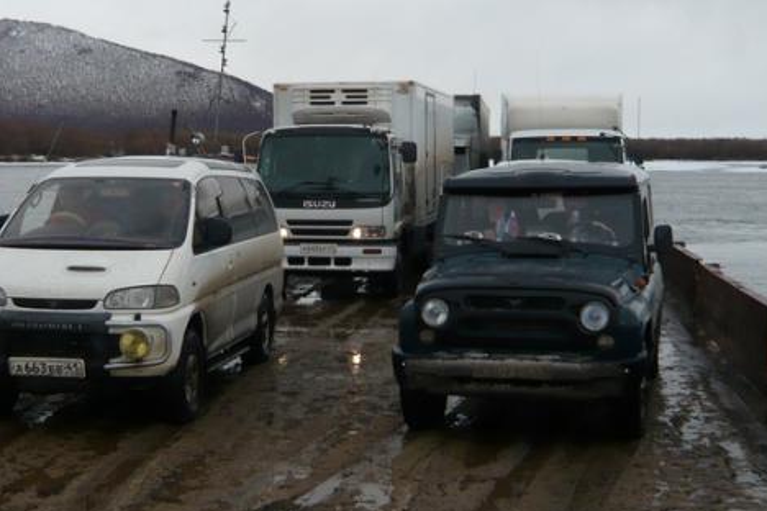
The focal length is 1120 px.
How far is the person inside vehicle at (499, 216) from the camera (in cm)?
892.2
